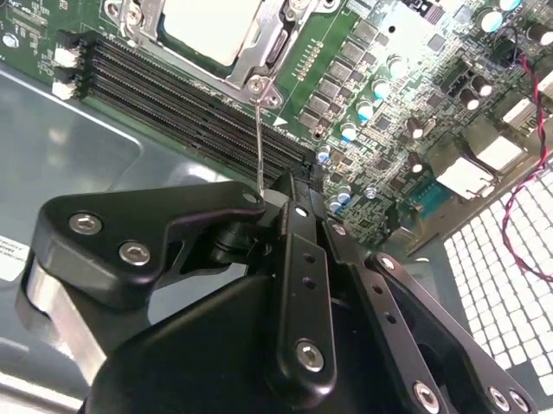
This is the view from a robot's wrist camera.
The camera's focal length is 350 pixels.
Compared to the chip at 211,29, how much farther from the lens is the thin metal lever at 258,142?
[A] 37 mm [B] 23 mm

[A]

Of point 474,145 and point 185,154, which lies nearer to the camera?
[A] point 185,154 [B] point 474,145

[B]

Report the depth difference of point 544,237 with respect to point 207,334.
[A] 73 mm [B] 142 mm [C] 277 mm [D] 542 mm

[A]

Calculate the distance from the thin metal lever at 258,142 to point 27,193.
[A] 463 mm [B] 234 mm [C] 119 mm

[C]

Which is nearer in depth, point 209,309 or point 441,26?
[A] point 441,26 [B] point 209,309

[B]

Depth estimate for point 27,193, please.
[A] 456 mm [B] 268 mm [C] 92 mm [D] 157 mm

[D]

